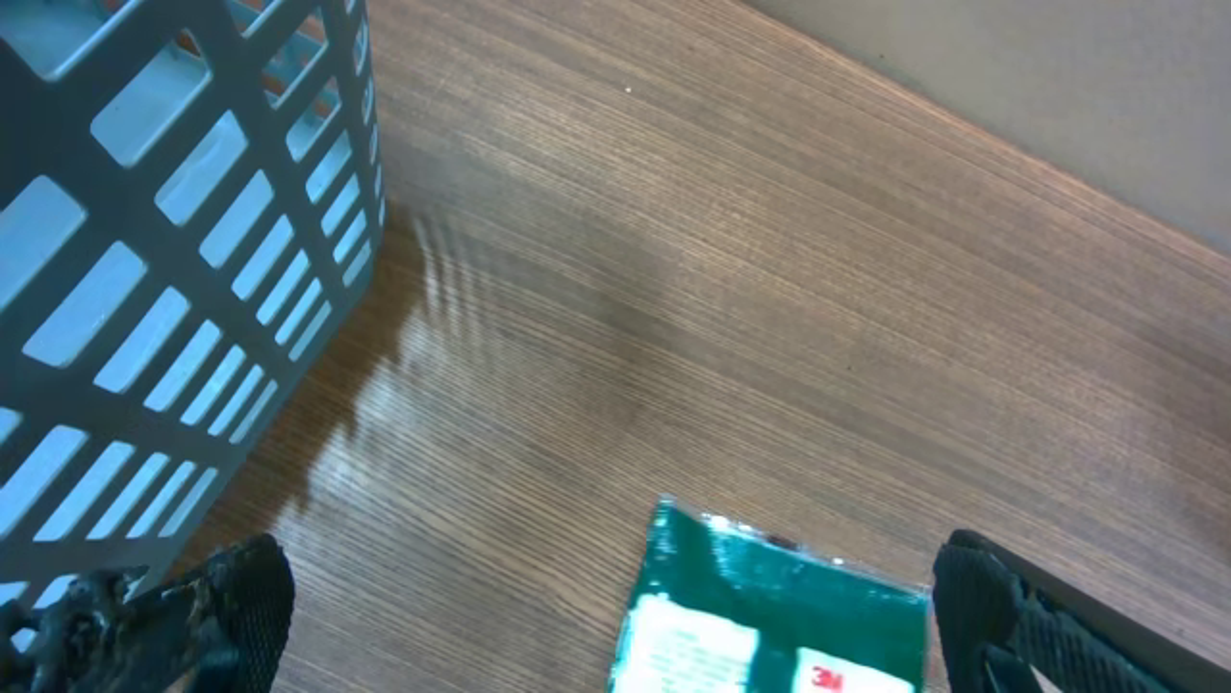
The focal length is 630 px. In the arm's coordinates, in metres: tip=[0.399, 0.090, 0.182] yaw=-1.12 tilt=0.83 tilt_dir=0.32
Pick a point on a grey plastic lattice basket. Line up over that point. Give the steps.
Grey plastic lattice basket: at (195, 203)
Going straight down, the gripper lands at: (548, 581)
Gap right in the picture ≈ -0.095 m
Gap up in the picture ≈ 0.080 m
Picture right, in the arm's axes = (cos(yaw), sin(yaw)) = (cos(-1.12), sin(-1.12)) = (0.436, -0.900)
Picture up, in the arm's axes = (-sin(yaw), cos(yaw)) = (0.900, 0.436)
Move = gap right × picture right + gap up × picture up = -0.095 × (0.436, -0.900) + 0.080 × (0.900, 0.436) = (0.031, 0.120) m
Goal = tip + move = (0.399, 0.090) + (0.031, 0.120) = (0.430, 0.210) m
Distance to move = √(0.031² + 0.120²) = 0.124 m
Lined up before the move (within 0.02 m)? 0.124 ≥ 0.02, so no
